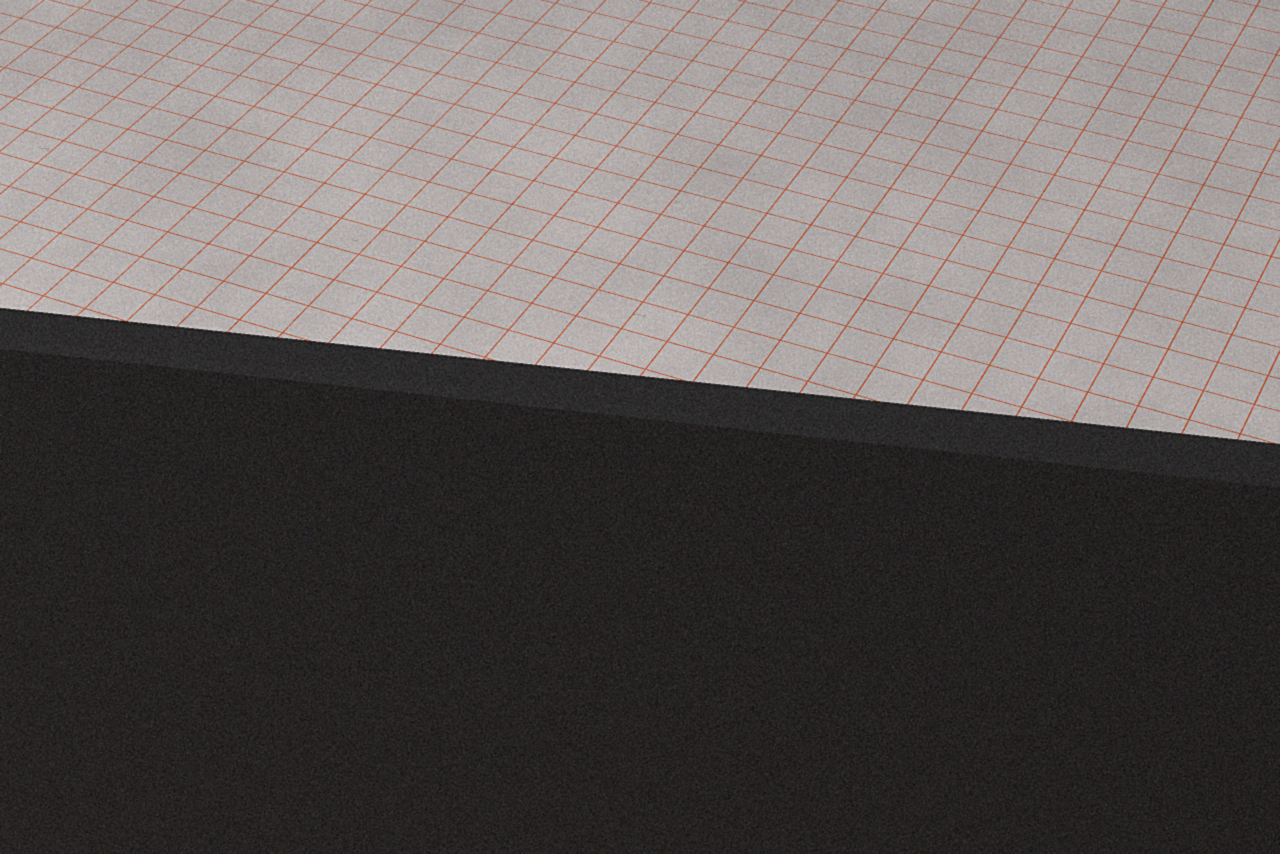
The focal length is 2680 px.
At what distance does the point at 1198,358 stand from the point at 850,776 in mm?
360

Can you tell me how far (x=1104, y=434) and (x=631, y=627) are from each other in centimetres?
7.7

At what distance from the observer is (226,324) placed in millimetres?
744

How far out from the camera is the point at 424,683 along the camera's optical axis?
0.404 m

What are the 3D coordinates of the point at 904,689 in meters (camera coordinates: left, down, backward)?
(-0.038, 0.038, -0.386)

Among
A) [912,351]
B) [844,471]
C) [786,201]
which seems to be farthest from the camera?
[786,201]

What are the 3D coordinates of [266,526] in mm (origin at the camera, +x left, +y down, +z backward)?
(54, 14, -384)

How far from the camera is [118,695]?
0.419 m

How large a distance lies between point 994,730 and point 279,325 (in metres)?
0.393

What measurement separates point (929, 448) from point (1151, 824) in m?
0.083

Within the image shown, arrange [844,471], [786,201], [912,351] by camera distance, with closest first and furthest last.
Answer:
[844,471], [912,351], [786,201]

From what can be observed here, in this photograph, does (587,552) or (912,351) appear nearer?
(587,552)

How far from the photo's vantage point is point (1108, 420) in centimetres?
71.1

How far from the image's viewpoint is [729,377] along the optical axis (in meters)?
0.726

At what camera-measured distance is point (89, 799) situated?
44.1 cm

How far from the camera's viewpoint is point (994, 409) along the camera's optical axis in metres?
0.715

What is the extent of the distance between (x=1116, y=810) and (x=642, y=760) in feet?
0.234

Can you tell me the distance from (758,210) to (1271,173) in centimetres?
15.6

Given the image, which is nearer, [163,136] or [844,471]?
[844,471]

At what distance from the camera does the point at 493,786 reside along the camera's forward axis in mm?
419

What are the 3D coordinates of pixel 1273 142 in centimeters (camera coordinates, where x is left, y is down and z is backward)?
(-19.4, -8.7, -81.9)

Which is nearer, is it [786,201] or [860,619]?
[860,619]

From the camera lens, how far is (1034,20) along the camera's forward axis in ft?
2.875
